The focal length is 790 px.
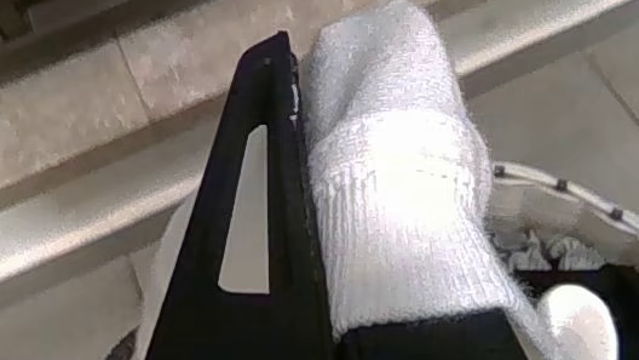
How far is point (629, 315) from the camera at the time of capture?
1.748ft

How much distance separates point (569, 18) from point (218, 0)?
430 millimetres

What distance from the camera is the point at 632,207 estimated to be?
911 mm

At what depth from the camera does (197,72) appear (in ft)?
2.182

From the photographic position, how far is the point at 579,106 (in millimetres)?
957

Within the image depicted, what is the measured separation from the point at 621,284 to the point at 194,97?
1.148 ft

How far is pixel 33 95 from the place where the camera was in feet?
2.143

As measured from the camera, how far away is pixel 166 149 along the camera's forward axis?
2.449ft

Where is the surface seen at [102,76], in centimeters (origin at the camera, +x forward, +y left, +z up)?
(66.0, 19.0, 8.9)

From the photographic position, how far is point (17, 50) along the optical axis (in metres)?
0.619

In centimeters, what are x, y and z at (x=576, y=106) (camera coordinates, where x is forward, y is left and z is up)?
(95.7, -29.7, 9.0)

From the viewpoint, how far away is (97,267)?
0.882 metres

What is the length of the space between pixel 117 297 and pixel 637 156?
606mm

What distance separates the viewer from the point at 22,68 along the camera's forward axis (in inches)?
25.39

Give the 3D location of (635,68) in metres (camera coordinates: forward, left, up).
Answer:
(0.973, -0.373, 0.136)

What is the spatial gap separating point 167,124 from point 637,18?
62.2 cm
